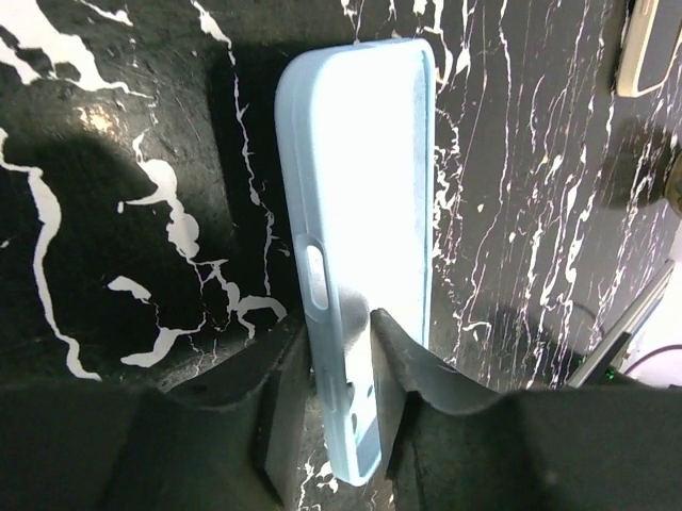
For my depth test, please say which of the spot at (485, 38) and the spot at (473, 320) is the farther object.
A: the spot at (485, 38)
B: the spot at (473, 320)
B
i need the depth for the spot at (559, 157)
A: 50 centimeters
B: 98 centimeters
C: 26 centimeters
C
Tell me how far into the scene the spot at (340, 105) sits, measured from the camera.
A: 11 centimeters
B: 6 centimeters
A
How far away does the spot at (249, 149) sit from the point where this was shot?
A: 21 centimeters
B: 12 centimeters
B
